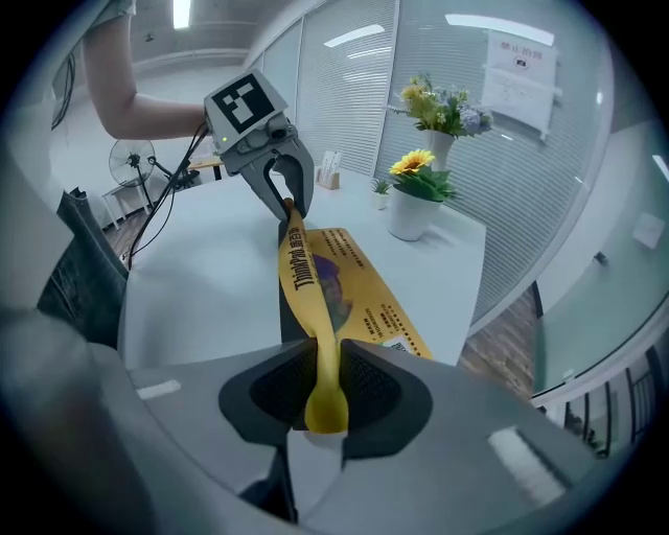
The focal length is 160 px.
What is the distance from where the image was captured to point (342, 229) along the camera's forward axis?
0.322 metres

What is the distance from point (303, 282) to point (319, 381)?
0.081 meters

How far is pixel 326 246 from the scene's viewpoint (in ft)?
0.900

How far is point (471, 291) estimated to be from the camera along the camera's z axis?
0.219 m

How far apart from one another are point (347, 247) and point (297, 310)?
0.173m

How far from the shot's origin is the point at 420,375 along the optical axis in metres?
0.054

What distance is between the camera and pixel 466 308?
19.1 cm

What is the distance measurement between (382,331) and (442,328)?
0.275 ft

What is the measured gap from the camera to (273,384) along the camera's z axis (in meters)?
0.057

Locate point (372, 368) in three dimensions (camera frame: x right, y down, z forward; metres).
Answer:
(0.019, 0.050, 0.067)

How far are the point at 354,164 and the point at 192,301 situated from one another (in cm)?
122.1

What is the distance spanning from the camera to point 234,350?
13.3cm

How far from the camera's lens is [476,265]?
0.275 metres

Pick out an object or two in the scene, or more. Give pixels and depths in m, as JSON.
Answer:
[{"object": "mat", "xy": [332, 297], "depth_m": 0.195}]

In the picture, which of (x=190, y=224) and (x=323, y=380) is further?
(x=190, y=224)

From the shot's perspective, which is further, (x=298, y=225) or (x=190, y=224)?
(x=190, y=224)

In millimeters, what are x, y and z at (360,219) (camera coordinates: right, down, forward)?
(64, -106, 366)

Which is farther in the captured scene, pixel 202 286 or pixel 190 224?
pixel 190 224
